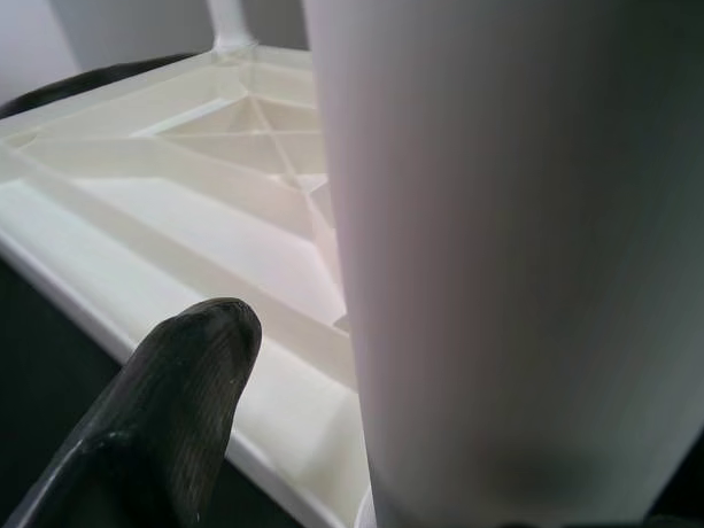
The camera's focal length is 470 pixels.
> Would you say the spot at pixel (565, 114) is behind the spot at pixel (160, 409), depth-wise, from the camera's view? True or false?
false
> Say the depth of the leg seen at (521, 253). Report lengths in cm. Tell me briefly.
5 centimetres, roughly.
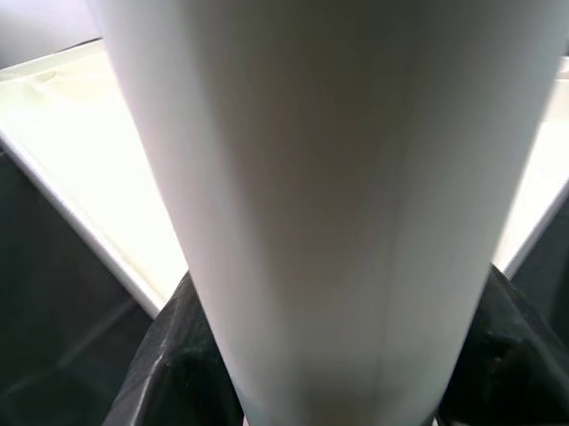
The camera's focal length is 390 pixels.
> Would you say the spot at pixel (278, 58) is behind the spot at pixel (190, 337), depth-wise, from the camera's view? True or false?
false
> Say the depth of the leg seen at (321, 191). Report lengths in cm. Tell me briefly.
5 centimetres, roughly.
